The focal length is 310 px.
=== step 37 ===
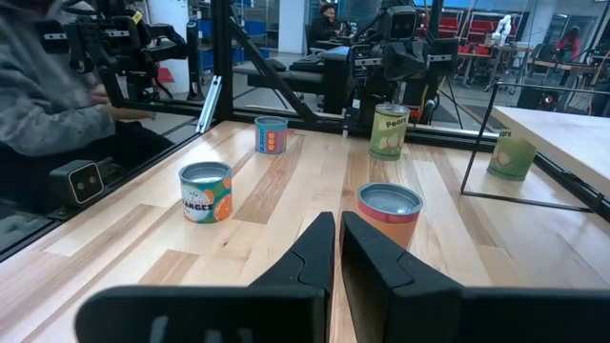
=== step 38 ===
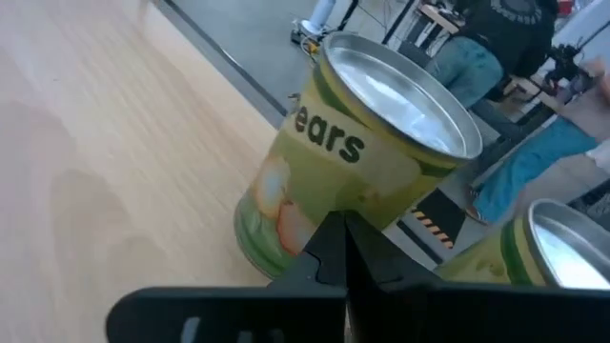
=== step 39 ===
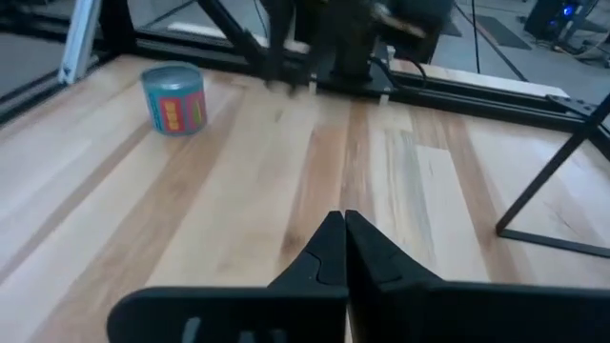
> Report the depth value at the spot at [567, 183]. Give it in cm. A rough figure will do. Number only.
37
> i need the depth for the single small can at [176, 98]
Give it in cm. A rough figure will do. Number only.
33
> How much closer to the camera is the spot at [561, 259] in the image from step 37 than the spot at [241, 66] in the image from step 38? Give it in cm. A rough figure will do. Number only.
173
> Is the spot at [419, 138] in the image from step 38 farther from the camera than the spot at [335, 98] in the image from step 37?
no
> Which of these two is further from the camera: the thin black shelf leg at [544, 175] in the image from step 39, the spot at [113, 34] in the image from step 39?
spot at [113, 34] in the image from step 39
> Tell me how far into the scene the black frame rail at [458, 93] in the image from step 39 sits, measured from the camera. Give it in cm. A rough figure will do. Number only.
50
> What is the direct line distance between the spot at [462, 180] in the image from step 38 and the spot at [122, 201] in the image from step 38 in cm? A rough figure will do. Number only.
276
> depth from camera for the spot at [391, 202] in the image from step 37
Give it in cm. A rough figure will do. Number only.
31
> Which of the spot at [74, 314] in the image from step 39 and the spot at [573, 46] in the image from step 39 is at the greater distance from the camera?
spot at [573, 46] in the image from step 39
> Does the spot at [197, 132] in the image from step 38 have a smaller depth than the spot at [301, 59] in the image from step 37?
yes
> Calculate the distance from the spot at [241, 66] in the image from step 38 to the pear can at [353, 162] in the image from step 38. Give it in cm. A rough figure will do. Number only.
219
